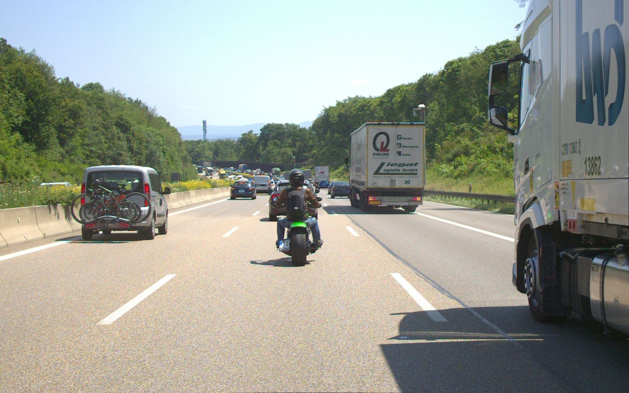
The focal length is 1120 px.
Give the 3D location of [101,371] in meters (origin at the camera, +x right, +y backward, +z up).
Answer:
(-1.61, -8.56, -1.36)

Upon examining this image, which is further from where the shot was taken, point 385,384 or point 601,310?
point 601,310

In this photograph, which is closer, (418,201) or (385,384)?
(385,384)

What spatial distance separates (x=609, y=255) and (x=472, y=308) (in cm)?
331

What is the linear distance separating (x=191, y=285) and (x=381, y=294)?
9.16 feet

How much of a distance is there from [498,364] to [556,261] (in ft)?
8.31

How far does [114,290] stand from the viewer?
14721mm

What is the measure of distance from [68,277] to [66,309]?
3950mm

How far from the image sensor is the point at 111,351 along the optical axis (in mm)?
9726

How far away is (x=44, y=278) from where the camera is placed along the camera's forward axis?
1657 centimetres

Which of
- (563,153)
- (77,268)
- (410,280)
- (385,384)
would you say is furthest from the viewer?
(77,268)

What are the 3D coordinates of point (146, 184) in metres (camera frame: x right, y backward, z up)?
(-3.92, -26.59, 0.18)

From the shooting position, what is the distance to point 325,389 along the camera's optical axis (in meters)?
7.89

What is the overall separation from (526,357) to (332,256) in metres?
11.8

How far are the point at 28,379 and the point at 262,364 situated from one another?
1810mm

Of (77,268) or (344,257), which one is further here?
(344,257)

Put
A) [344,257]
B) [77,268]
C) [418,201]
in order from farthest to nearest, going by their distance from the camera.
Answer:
[418,201], [344,257], [77,268]

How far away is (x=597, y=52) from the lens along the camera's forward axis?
914 cm

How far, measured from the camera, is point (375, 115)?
158 feet

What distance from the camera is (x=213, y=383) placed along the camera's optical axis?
320 inches

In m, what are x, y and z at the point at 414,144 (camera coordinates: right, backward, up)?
(4.39, -48.31, 2.04)

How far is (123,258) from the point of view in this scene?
66.3ft

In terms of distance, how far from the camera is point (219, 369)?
28.3 ft
